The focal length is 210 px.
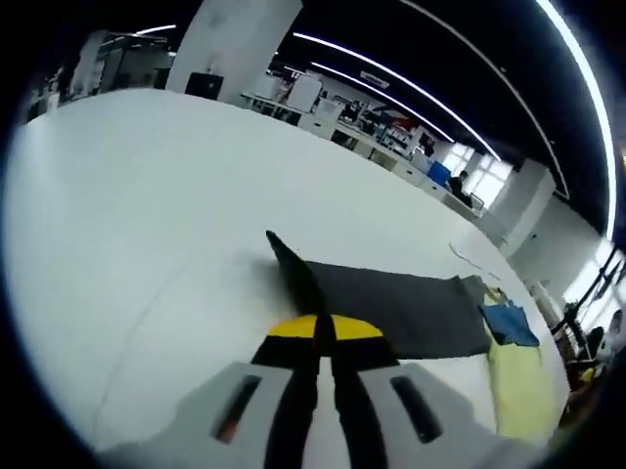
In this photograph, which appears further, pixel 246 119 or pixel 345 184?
pixel 246 119

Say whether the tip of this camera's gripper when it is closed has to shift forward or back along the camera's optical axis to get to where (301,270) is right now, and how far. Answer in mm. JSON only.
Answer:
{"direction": "forward", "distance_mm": 23}

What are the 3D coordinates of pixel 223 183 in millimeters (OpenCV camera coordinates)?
(-126, -59, 236)

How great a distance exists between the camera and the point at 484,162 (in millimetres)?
4551

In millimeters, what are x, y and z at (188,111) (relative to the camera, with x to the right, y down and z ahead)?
(-422, -369, 465)

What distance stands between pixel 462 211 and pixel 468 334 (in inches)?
112.88

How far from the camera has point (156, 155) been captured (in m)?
0.217

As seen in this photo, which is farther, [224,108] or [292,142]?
[224,108]

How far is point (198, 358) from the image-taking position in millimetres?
83

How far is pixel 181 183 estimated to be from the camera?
19.8 cm

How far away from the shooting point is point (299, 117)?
1.876 meters

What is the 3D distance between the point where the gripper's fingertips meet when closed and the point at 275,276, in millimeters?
53

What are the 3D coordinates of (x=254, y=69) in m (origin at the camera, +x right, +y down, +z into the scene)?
(-0.803, -1.884, 1.791)

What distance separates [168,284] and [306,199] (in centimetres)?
21.9

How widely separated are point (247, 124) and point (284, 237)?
0.512 metres

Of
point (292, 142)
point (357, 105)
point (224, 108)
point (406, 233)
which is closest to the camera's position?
point (406, 233)

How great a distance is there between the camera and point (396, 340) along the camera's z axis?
15.1 cm

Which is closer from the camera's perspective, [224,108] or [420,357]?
[420,357]

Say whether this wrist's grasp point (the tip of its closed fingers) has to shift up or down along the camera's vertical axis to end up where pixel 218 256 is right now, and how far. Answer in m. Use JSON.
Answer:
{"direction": "up", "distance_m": 0.029}

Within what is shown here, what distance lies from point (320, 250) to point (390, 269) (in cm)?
9.4

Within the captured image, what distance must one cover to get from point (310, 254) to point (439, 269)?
23.7 cm

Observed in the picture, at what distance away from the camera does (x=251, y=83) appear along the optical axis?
162.2cm

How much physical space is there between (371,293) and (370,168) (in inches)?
23.75

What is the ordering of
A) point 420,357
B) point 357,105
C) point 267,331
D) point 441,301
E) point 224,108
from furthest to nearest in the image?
point 357,105 → point 224,108 → point 441,301 → point 420,357 → point 267,331

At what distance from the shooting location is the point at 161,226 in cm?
14.0

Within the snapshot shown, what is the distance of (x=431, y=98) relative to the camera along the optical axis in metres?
3.637

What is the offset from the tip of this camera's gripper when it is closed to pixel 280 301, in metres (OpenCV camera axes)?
(-0.029, 0.003, 0.019)
